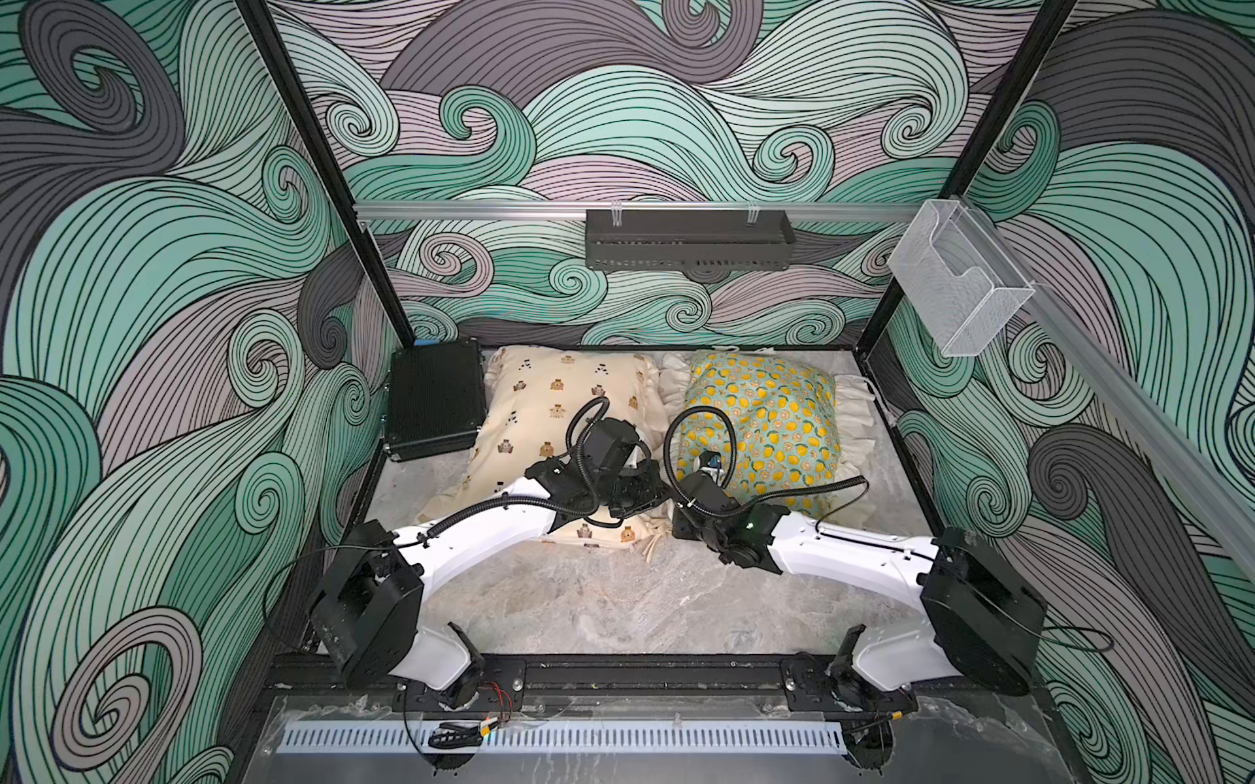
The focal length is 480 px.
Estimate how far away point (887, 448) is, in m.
1.045
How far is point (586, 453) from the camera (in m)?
0.636
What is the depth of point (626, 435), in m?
0.643
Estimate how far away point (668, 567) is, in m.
0.874
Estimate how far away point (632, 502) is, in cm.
70.7
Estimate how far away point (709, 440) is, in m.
0.948
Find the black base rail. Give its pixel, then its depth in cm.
(504, 686), 73.9 cm
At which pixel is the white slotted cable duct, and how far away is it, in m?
(816, 734), 0.709 m
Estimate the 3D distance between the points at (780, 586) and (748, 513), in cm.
29.3
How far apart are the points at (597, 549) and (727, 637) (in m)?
0.268
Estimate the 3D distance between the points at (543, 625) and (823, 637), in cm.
47.3
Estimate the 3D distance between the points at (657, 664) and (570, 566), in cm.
22.0
